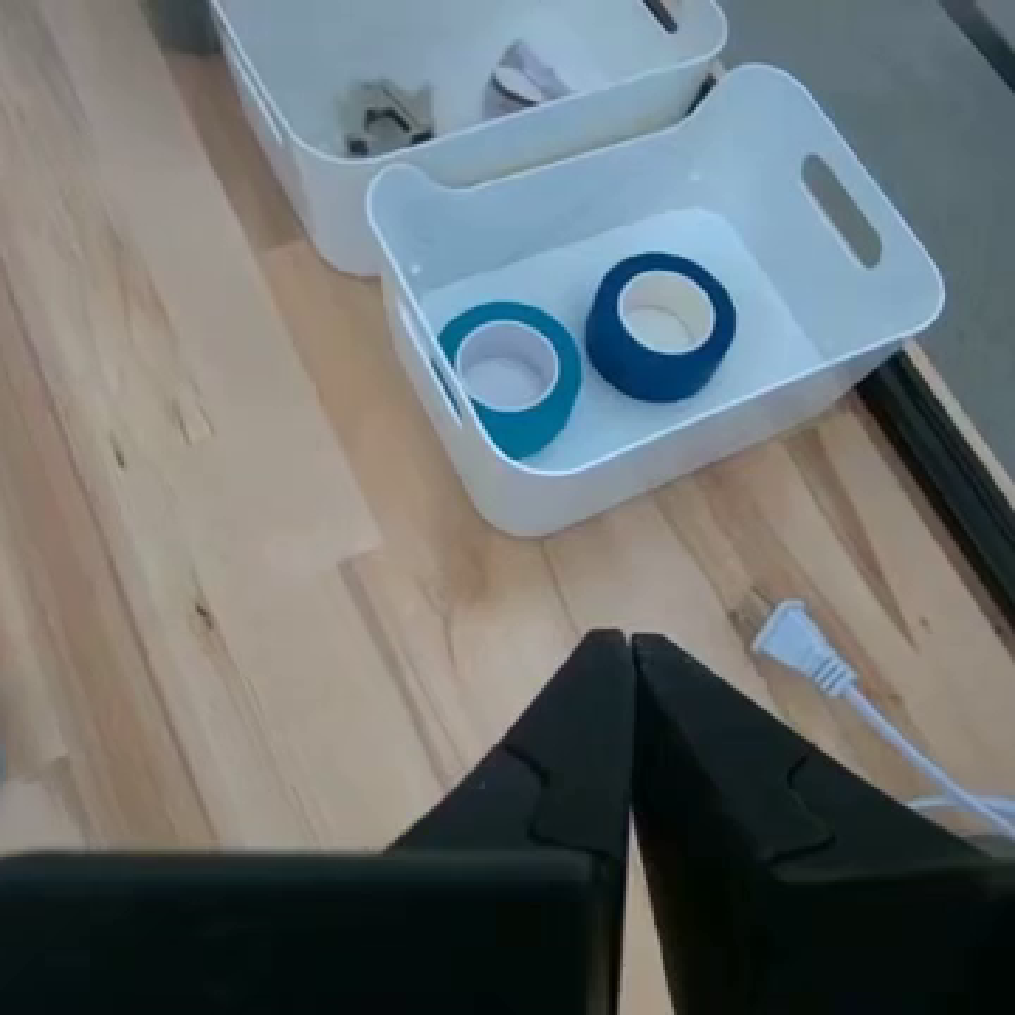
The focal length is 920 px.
Query: Hit the tape sideways toward the nearest side edge of the frame. Which way is that, left or right?
Result: right
Query: If the white bin at pixel (694, 193) were dragged vertically to the bottom of the photo, would the bottom-left quarter contain it?
Result: no
